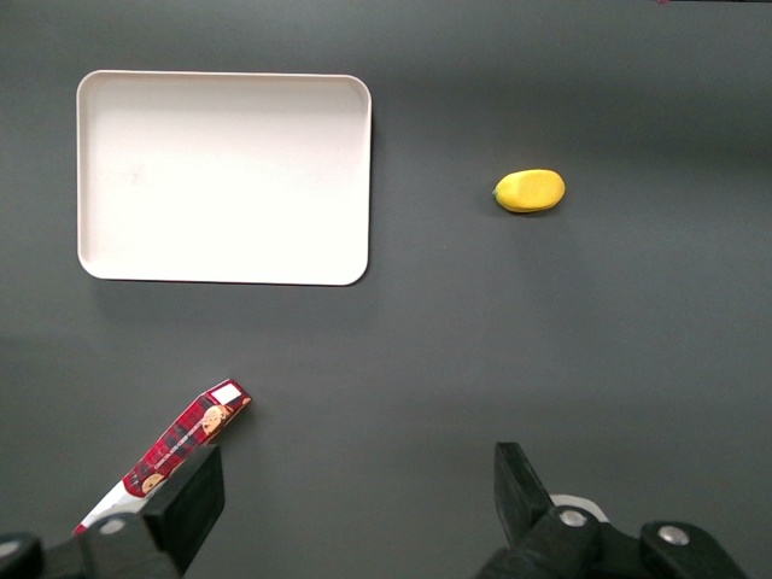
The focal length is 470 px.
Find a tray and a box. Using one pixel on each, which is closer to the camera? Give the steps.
Tray: pixel (223, 175), depth ≈ 61.3 cm
Box: pixel (181, 440), depth ≈ 55.2 cm
Depths: 55.2 < 61.3
Closer: box
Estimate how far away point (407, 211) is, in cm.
60.6
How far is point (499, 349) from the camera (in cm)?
61.2
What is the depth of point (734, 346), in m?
0.605
